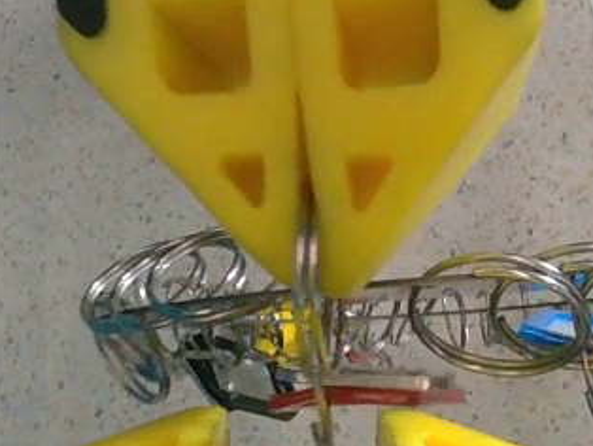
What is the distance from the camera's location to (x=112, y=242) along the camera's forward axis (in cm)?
38.2

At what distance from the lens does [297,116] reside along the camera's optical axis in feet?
0.25

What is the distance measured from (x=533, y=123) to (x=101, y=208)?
0.22m

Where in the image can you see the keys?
(546, 329)

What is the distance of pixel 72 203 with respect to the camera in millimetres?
395

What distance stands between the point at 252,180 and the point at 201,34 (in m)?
0.02

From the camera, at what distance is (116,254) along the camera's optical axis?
0.38m

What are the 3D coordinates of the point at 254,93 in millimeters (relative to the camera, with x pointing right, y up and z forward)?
(-4, 13, 75)

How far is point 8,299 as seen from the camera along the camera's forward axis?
1.293ft

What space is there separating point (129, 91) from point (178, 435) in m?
0.04

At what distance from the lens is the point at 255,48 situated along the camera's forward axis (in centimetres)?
7.4

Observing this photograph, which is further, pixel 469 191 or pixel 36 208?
pixel 36 208

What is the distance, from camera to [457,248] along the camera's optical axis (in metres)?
0.33

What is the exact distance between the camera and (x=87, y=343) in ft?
1.23

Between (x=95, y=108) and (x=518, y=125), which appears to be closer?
(x=518, y=125)

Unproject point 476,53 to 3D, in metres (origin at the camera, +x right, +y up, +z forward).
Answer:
(0.017, 0.016, 0.070)
